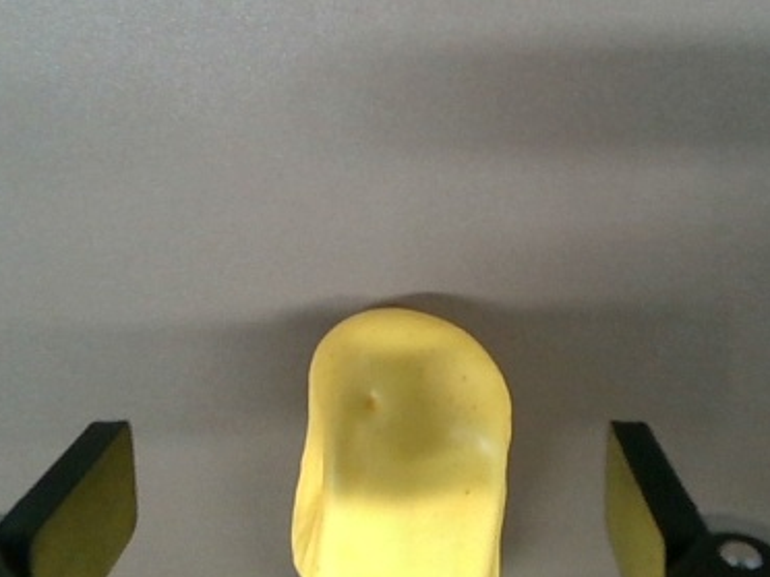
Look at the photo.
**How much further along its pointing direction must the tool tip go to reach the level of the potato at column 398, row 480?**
Close to 1.7 centimetres.

